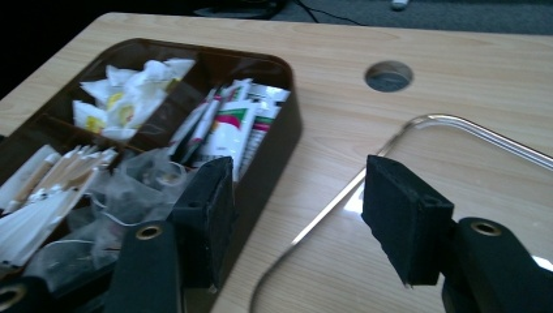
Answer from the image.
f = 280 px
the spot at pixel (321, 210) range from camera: 24 cm
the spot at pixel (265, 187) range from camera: 24 cm
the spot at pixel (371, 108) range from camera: 28 cm
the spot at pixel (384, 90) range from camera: 30 cm
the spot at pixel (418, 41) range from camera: 32 cm
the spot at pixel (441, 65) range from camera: 30 cm
